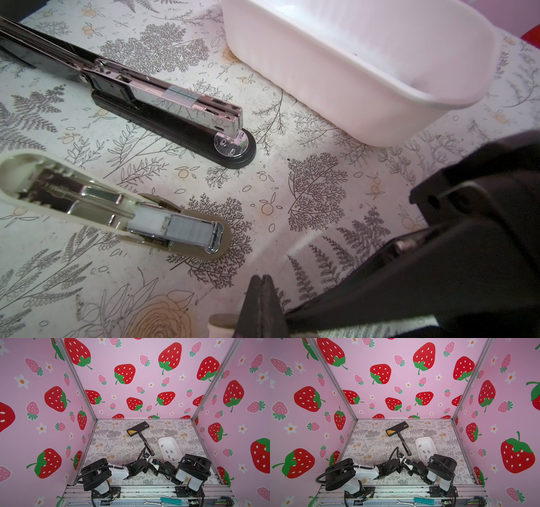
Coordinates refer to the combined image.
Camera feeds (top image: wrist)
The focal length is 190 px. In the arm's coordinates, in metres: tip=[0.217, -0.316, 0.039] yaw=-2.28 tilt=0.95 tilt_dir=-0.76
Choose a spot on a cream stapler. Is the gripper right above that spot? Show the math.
Cream stapler: pixel (87, 190)
Where the gripper would land: (256, 285)
Offset right in the image: about -0.090 m
Offset up in the image: about 0.041 m
Image right, in the arm's axes = (cos(yaw), sin(yaw)) = (cos(-2.28), sin(-2.28)) = (-0.651, -0.759)
Image up, in the arm's axes = (-sin(yaw), cos(yaw)) = (0.759, -0.651)
Move = offset right * image right + offset up * image up = -0.090 * (-0.651, -0.759) + 0.041 * (0.759, -0.651) = (0.090, 0.042) m
Target = tip + move = (0.217, -0.316) + (0.090, 0.042) = (0.307, -0.274) m
Length of the move = sqrt(0.090^2 + 0.042^2) = 0.099 m
Lined up (within 0.02 m)? 0.099 >= 0.02, so no
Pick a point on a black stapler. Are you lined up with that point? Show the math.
Black stapler: pixel (140, 87)
Where the gripper would land: (256, 285)
Offset right in the image: about -0.095 m
Offset up in the image: about 0.127 m
Image right, in the arm's axes = (cos(yaw), sin(yaw)) = (cos(-2.28), sin(-2.28)) = (-0.651, -0.759)
Image up, in the arm's axes = (-sin(yaw), cos(yaw)) = (0.759, -0.651)
Move = offset right * image right + offset up * image up = -0.095 * (-0.651, -0.759) + 0.127 * (0.759, -0.651) = (0.158, -0.011) m
Target = tip + move = (0.217, -0.316) + (0.158, -0.011) = (0.375, -0.327) m
Length of the move = sqrt(0.158^2 + (-0.011)^2) = 0.158 m
Lined up (within 0.02 m)? 0.158 >= 0.02, so no
